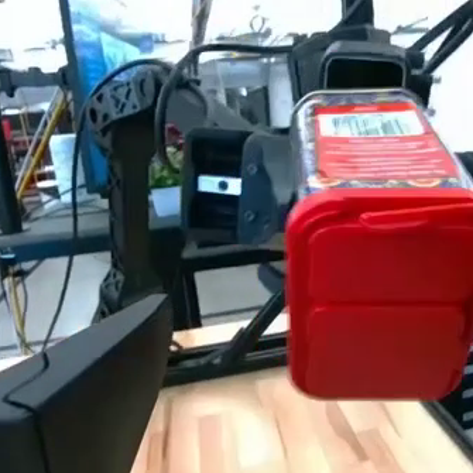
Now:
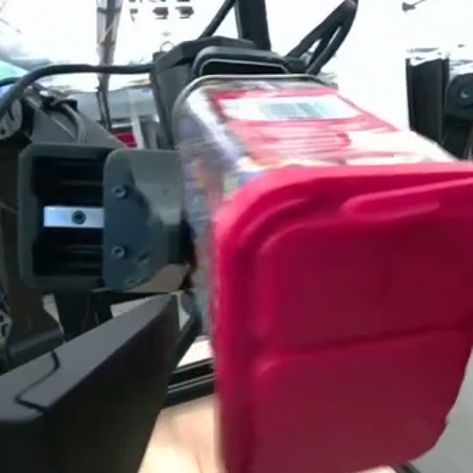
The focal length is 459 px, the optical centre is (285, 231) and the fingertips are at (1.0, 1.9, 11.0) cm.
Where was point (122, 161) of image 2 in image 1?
[256, 145]
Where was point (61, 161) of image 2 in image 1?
[212, 141]
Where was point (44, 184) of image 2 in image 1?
[199, 157]
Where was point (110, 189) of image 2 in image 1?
[246, 167]
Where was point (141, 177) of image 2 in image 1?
[269, 158]
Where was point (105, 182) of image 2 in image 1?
[243, 161]
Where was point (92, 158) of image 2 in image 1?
[234, 140]
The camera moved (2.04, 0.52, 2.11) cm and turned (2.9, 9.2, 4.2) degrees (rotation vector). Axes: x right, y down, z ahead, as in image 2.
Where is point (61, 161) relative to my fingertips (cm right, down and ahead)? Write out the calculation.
Same point in image 1: (212, 141)
Lens distortion: small
Corrected for the turn = (212, 141) rotated by (-2.9, -9.2, -4.2) degrees = (129, 170)
Parallax in x = 129 - 61 = 68 px
Pixels from centre = 129 - 285 = -156 px
Depth = (focal length × move right - pixels from centre × move ahead) / parallax = (459 × 2.04 - (-156) × 2.11) / 68 = (936.36 - (-329.16)) / 68 = 1265.52 / 68 = 18.6 cm
Right of the camera = (x - centre x) × depth / focal length = (61 - 285) × 18.6 / 459 = -9.1 cm
Down from the camera = (y - centre y) × depth / focal length = (161 - 231) × 18.6 / 459 = -2.8 cm
From the fingertips = (right, down, depth) - fingertips = (-9.1, -2.8, 18.6) - (1.0, 1.9, 11.0) = (-10.1, -4.7, 7.6) cm
Between the fingers? no
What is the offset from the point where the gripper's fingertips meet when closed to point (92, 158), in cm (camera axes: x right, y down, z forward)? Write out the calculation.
Same point in image 1: (234, 140)
Lens distortion: small
Corrected for the turn = (234, 140) rotated by (-2.9, -9.2, -4.2) degrees = (152, 168)
Parallax in x = 152 - 92 = 60 px
Pixels from centre = 152 - 285 = -133 px
Depth = (focal length × move right - pixels from centre × move ahead) / parallax = (459 × 2.04 - (-133) × 2.11) / 60 = (936.36 - (-280.63)) / 60 = 1216.99 / 60 = 20.3 cm
Right of the camera = (x - centre x) × depth / focal length = (92 - 285) × 20.3 / 459 = -8.5 cm
Down from the camera = (y - centre y) × depth / focal length = (158 - 231) × 20.3 / 459 = -3.2 cm
From the fingertips = (right, down, depth) - fingertips = (-8.5, -3.2, 20.3) - (1.0, 1.9, 11.0) = (-9.5, -5.1, 9.3) cm
Between the fingers? no
